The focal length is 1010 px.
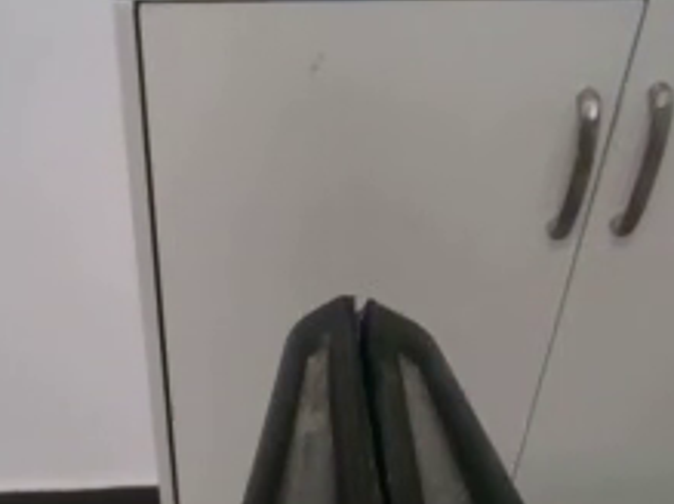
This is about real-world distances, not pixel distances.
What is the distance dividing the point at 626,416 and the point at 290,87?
37.6cm

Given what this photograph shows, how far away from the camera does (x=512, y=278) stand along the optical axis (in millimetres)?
631

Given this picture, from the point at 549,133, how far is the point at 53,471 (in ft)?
2.54

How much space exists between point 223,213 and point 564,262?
0.22 m

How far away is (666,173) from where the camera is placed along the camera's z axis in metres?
0.60

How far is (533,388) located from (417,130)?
0.788 feet

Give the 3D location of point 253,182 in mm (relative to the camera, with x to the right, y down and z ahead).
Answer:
(-45, -36, 549)

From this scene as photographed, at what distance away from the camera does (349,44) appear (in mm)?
511

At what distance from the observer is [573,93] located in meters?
0.56

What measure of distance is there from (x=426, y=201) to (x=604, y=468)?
314 millimetres

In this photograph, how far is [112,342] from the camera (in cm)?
101.2

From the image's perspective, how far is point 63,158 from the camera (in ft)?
2.86

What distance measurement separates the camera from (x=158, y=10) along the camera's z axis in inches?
18.84

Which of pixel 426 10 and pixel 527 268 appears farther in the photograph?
pixel 527 268

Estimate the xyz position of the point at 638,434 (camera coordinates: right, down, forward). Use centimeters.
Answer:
(22.4, 13.7, 75.3)

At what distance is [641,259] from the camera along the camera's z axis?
0.64 meters

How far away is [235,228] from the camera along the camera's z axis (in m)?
0.56

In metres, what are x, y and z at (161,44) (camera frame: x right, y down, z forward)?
(-0.084, -0.097, 0.489)

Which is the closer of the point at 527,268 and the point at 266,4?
the point at 266,4

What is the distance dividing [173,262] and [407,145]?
144 millimetres
